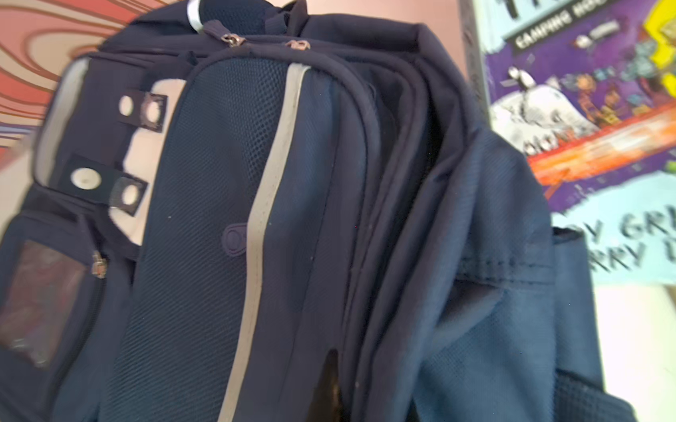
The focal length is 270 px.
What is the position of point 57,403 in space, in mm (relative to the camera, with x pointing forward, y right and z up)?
(197, -202, -130)

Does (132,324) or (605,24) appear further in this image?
(132,324)

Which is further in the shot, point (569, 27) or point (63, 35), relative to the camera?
point (63, 35)

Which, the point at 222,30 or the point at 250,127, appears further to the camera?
the point at 222,30

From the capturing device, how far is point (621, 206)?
0.109 metres

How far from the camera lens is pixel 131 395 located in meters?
0.167

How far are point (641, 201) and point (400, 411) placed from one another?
0.421 ft

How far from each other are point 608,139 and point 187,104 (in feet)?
0.724

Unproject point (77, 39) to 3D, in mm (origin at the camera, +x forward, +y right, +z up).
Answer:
(298, -279, 172)

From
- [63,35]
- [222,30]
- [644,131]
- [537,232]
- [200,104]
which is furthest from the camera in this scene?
[63,35]

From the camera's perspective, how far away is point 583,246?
0.084 m

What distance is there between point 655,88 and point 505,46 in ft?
0.191

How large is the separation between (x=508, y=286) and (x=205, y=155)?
159 mm

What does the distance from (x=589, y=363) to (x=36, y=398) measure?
0.343m

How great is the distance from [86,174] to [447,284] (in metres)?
0.286

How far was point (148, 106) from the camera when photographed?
0.227m

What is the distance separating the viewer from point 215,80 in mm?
156

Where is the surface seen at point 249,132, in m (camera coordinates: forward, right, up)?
(0.135, -0.044, 0.036)

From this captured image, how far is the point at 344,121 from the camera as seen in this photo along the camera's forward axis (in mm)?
110

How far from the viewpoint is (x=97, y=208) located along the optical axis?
8.89 inches

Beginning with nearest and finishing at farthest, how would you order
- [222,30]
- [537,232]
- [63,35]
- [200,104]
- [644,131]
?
[537,232]
[644,131]
[200,104]
[222,30]
[63,35]

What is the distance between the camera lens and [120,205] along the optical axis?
223 millimetres

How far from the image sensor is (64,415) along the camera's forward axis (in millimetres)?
194
